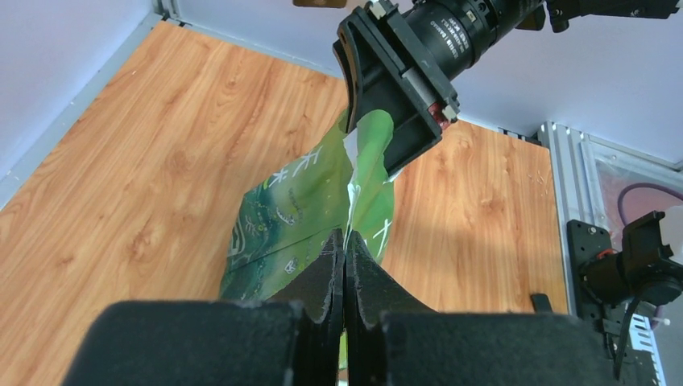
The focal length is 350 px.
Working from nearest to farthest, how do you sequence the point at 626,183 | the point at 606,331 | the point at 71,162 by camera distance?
the point at 71,162 < the point at 606,331 < the point at 626,183

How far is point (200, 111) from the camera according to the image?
0.50 m

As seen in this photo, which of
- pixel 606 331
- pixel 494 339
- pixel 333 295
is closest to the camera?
pixel 494 339

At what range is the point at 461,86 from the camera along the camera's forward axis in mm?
639

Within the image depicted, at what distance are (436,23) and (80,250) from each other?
42.0 cm

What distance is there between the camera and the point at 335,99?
569 mm

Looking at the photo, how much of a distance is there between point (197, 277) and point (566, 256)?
0.52 meters

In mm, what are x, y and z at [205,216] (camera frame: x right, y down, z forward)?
(-175, 25, 428)

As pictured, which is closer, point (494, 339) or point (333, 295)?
point (494, 339)

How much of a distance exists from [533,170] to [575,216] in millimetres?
99

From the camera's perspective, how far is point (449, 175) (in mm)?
547

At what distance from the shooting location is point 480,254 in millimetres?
491

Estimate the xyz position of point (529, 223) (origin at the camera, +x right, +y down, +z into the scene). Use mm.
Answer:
(282, 43, 537)

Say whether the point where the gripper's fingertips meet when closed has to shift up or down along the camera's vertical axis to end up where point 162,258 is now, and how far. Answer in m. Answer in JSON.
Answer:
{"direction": "down", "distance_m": 0.054}

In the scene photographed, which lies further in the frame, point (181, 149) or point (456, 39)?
point (181, 149)

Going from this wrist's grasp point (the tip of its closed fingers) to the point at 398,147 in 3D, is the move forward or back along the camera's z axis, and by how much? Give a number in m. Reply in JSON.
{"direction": "forward", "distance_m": 0.094}

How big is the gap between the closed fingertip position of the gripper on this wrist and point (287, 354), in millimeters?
118

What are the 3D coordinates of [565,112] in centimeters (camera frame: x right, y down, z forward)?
(40.6, -15.7, 64.3)

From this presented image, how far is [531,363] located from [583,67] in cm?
68.7

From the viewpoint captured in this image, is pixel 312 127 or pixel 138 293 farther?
pixel 312 127

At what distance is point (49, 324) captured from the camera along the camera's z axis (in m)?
0.34

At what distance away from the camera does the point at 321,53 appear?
0.64 meters

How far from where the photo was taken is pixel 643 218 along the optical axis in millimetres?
418

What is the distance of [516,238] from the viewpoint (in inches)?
20.44

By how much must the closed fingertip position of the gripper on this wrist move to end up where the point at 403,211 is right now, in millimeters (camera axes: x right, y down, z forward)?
(81, 5, 347)

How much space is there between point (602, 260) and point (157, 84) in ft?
2.23

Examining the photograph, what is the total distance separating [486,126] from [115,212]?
615 mm
